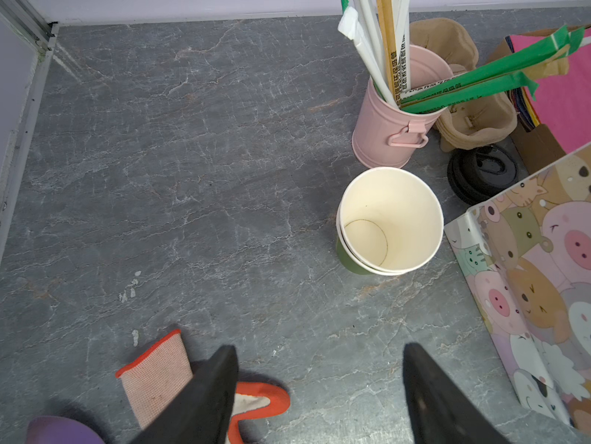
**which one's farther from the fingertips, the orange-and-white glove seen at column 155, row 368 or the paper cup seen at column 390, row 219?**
The orange-and-white glove

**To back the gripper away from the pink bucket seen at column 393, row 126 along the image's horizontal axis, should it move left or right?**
Left

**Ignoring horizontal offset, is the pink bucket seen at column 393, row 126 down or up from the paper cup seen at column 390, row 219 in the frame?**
Up

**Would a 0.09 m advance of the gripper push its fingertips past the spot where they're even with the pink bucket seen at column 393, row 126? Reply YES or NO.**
NO

